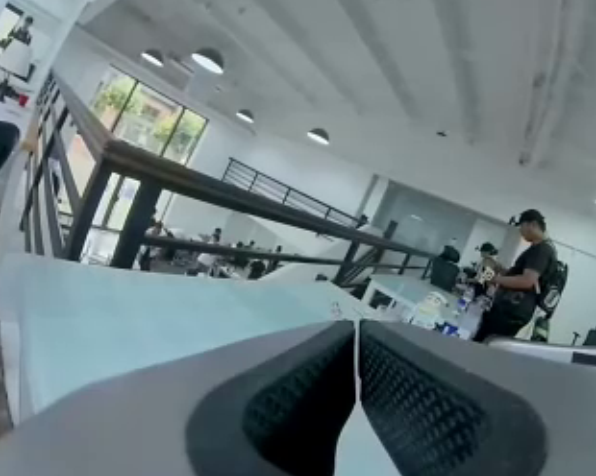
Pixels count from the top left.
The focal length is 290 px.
How far back from the lens is the point at [198, 139]? Roughly is fine. Don't use digits.
Six hundred eighty-four centimetres
Need the closer of the point at [433, 277] and the point at [325, 141] to the camera.
The point at [433, 277]
At what distance from the camera does the point at [439, 158] appear? Roughly is fine. Don't use digits.
Five hundred fifty-three centimetres
What's the 3D distance the point at [198, 139] to the point at [331, 137]? Roughly is fine. Don't use digits.
Three hundred twenty-five centimetres
what depth is the point at [414, 240] at
Roughly is fine. Don't use digits.
Five hundred seventy-nine centimetres
Could you check which is nearer to the camera, the point at [450, 321] or the point at [331, 137]?
The point at [450, 321]
